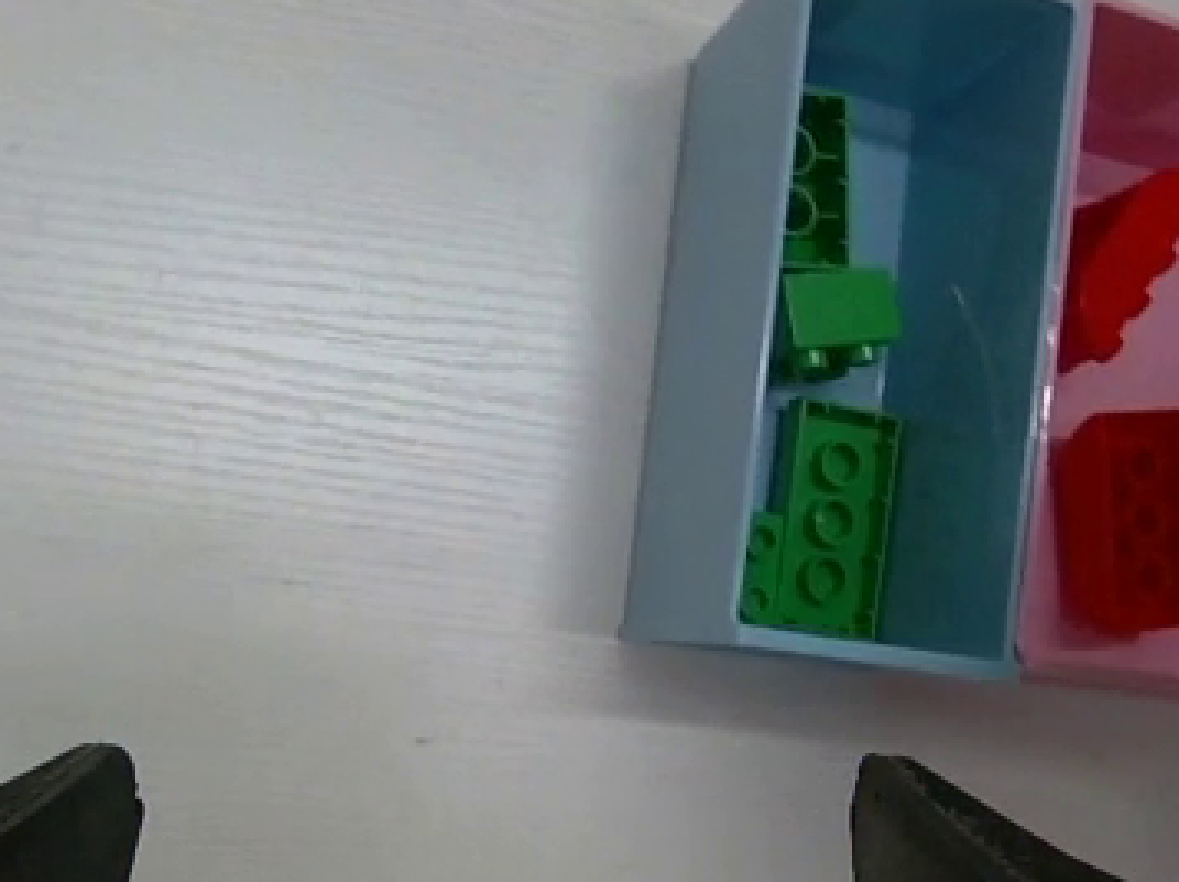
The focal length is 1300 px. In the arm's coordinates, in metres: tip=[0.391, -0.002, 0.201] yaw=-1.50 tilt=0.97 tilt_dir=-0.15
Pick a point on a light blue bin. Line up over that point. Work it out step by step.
Light blue bin: at (959, 61)
Where the gripper would land: (287, 739)
Gap right in the image ≈ 0.167 m
Gap up in the image ≈ 0.182 m
Image right, in the arm's axes = (cos(yaw), sin(yaw)) = (cos(-1.50), sin(-1.50)) = (0.071, -0.997)
Image up, in the arm's axes = (-sin(yaw), cos(yaw)) = (0.997, 0.071)
Move = gap right * image right + gap up * image up = 0.167 * (0.071, -0.997) + 0.182 * (0.997, 0.071) = (0.193, -0.154) m
Goal = tip + move = (0.391, -0.002) + (0.193, -0.154) = (0.584, -0.156) m
Distance to move = sqrt(0.193^2 + (-0.154)^2) = 0.247 m
Lined up to begin with (within 0.02 m)? 0.247 >= 0.02, so no
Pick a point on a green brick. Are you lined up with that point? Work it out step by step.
Green brick: at (840, 450)
Where the gripper would land: (287, 739)
Gap right in the image ≈ 0.150 m
Gap up in the image ≈ 0.082 m
Image right, in the arm's axes = (cos(yaw), sin(yaw)) = (cos(-1.50), sin(-1.50)) = (0.071, -0.997)
Image up, in the arm's axes = (-sin(yaw), cos(yaw)) = (0.997, 0.071)
Move = gap right * image right + gap up * image up = 0.150 * (0.071, -0.997) + 0.082 * (0.997, 0.071) = (0.092, -0.144) m
Goal = tip + move = (0.391, -0.002) + (0.092, -0.144) = (0.483, -0.146) m
Distance to move = sqrt(0.092^2 + (-0.144)^2) = 0.171 m
Lined up (within 0.02 m)? 0.171 >= 0.02, so no
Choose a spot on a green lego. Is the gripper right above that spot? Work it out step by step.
Green lego: at (817, 196)
Where the gripper would land: (287, 739)
Gap right in the image ≈ 0.134 m
Gap up in the image ≈ 0.146 m
Image right, in the arm's axes = (cos(yaw), sin(yaw)) = (cos(-1.50), sin(-1.50)) = (0.071, -0.997)
Image up, in the arm's axes = (-sin(yaw), cos(yaw)) = (0.997, 0.071)
Move = gap right * image right + gap up * image up = 0.134 * (0.071, -0.997) + 0.146 * (0.997, 0.071) = (0.155, -0.123) m
Goal = tip + move = (0.391, -0.002) + (0.155, -0.123) = (0.546, -0.125) m
Distance to move = sqrt(0.155^2 + (-0.123)^2) = 0.198 m
Lined up (within 0.02 m)? 0.198 >= 0.02, so no
